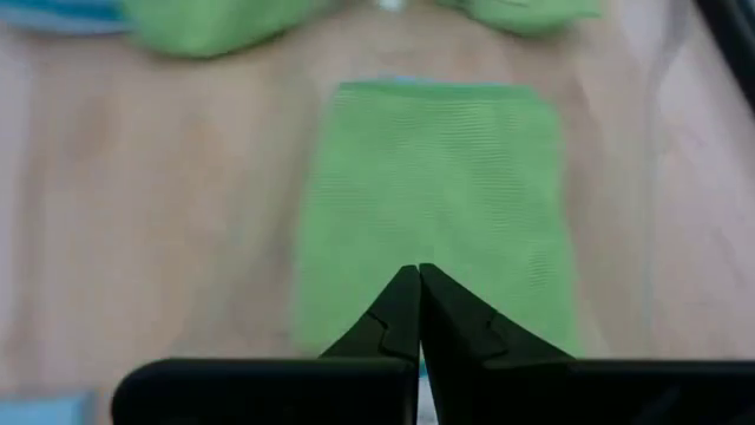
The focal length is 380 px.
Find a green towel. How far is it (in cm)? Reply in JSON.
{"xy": [201, 28], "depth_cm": 26.1}
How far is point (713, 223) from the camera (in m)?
0.246
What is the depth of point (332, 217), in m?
0.193
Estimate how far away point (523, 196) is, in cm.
19.2
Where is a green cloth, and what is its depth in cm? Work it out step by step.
Position in the image: (433, 190)
Edge pixels: (301, 217), (562, 217)
Span in pixels = 562 - 301 = 261 px
True span: about 13.0 cm
Depth = focal length * true span / span in pixels = 380 * 13.0 / 261 = 18.9 cm
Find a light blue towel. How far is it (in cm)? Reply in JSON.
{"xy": [69, 17], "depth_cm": 25.9}
